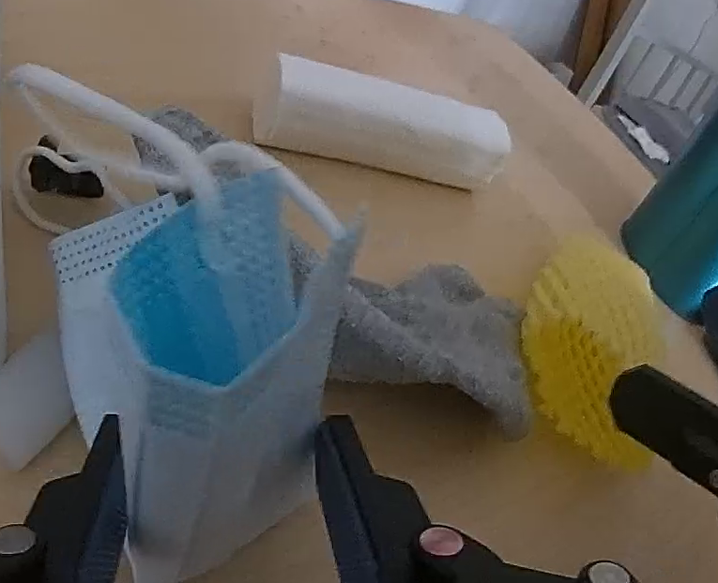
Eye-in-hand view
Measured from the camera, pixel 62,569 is 0.066 m away.
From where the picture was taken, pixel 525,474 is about 0.182 m away.
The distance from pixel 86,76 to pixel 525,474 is 0.240 m.
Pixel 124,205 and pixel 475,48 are 0.387 m apart.
